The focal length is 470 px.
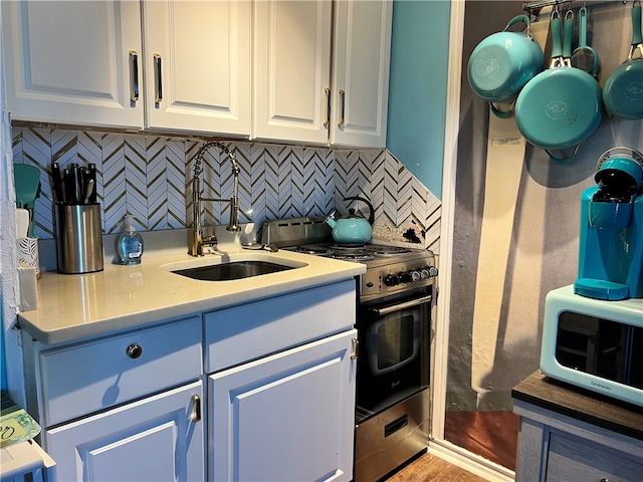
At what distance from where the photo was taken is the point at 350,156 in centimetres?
255

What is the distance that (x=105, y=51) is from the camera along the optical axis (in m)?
1.37

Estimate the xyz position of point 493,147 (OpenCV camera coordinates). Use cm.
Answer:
(72, -39, 199)

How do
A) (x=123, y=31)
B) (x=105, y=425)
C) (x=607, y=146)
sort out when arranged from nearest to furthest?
(x=105, y=425) → (x=123, y=31) → (x=607, y=146)

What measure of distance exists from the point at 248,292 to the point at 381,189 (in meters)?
1.21

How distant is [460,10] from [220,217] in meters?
1.37

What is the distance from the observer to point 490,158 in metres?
2.00

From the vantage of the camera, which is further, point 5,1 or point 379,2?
point 379,2

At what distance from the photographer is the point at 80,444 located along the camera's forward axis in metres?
1.12

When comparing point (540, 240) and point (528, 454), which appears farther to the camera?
point (540, 240)

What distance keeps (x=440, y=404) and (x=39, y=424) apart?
1.73m

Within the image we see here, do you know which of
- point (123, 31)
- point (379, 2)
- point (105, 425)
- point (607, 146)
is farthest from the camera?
point (379, 2)

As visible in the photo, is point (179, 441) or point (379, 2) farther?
point (379, 2)

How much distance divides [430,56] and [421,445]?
5.97 ft

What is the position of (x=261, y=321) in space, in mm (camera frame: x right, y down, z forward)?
(-189, 255, 1494)

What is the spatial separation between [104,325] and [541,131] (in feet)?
5.11

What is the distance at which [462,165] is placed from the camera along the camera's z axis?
2100 mm

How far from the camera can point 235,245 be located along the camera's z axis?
2162 millimetres

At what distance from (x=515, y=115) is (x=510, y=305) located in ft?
2.56

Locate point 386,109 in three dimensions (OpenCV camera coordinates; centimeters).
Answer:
(32, -64, 231)

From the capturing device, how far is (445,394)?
2.24m

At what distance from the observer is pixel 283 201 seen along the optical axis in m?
2.37

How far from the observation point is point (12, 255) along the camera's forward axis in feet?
3.50
